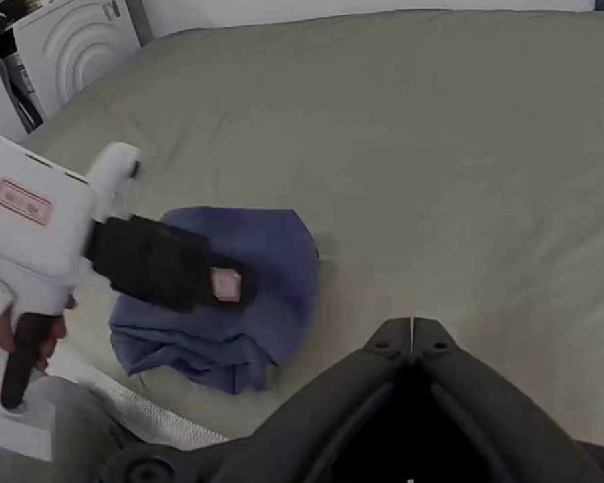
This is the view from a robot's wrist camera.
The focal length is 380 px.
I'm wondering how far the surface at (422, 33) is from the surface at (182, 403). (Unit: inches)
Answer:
Around 35.1 in
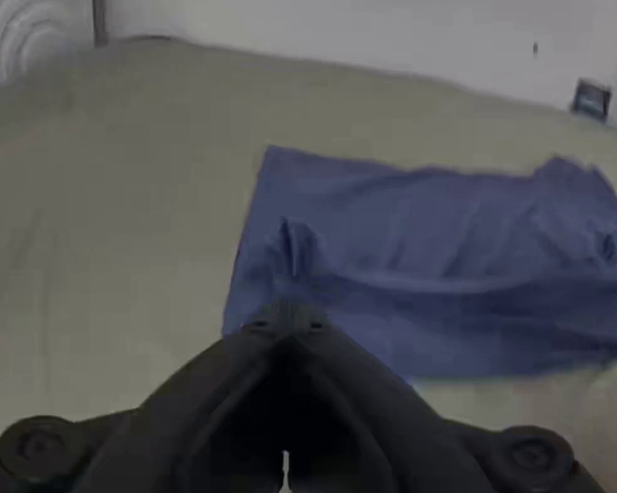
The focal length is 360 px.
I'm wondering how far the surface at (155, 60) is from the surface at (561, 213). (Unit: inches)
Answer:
Around 38.2 in
